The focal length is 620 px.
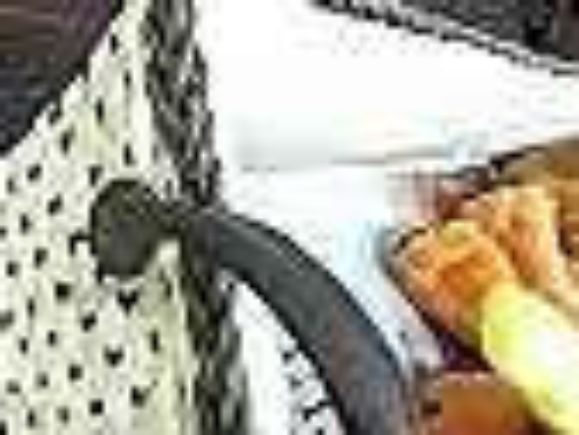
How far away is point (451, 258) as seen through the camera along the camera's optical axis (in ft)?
1.14

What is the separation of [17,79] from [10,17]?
0.09m

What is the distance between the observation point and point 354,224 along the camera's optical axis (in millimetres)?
351

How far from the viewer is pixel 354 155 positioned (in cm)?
36.0

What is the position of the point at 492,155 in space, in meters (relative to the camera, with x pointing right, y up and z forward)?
(0.132, 0.041, 0.418)

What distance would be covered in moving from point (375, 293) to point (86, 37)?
74.6cm

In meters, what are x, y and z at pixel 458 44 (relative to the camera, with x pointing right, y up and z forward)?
(0.075, 0.077, 0.286)

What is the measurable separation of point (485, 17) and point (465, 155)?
146.8 centimetres

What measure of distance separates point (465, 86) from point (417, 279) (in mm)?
109

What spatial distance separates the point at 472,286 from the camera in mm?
343

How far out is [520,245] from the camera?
35.8 cm

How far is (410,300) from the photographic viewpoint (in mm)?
356

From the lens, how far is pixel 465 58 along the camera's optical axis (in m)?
0.29

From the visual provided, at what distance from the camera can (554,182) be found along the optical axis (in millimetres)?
393
